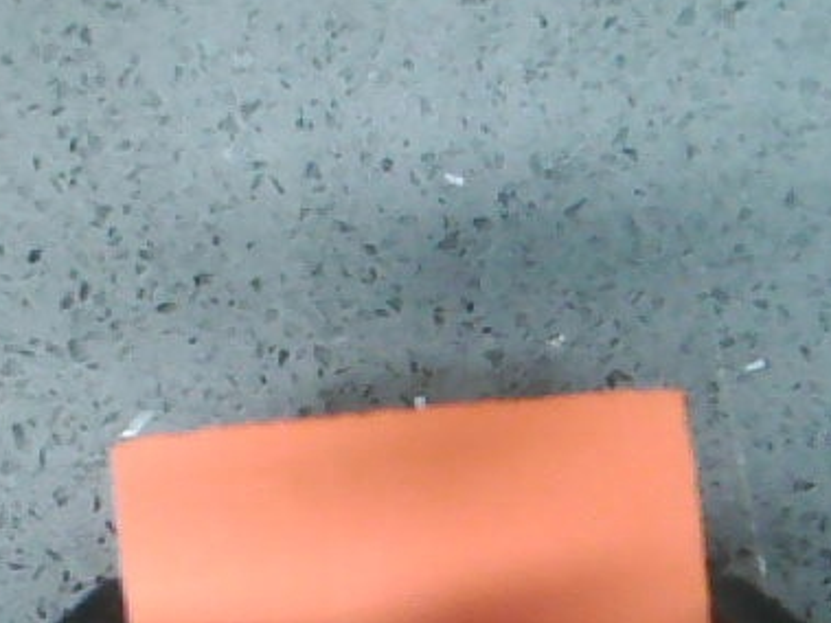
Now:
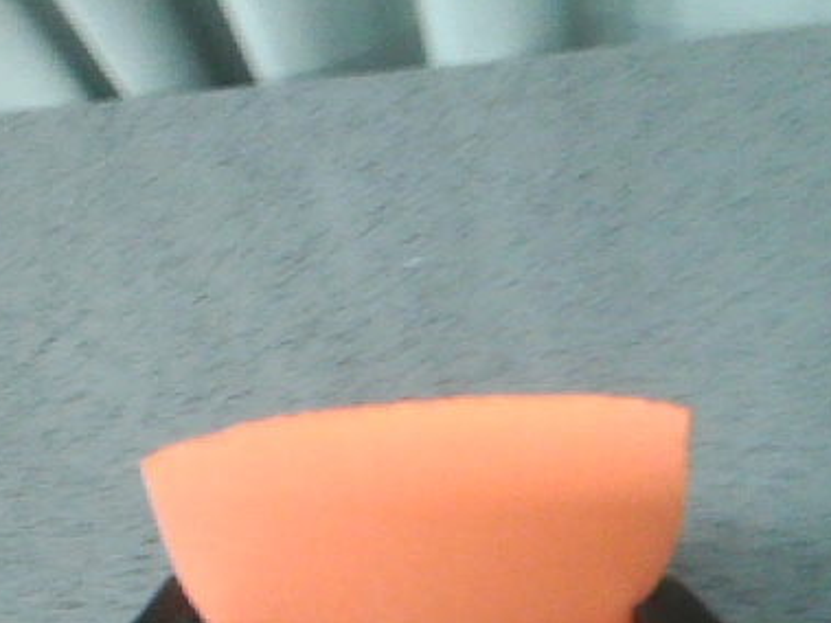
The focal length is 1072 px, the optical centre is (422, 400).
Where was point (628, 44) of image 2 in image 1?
out of view
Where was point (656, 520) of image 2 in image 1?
moved
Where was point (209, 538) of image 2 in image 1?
moved
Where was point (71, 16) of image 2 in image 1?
out of view
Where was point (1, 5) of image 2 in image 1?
out of view
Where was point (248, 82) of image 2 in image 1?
out of view
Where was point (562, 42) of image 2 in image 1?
out of view
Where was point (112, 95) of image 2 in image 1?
out of view
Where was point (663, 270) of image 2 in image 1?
out of view
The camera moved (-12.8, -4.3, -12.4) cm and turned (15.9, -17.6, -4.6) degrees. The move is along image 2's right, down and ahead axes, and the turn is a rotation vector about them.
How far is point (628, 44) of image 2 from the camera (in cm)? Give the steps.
In image 1: out of view, so can't triangulate
Depth ~ 44.2 cm
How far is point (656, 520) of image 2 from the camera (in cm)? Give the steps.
In image 1: it moved, so can't triangulate
Depth ~ 10.7 cm
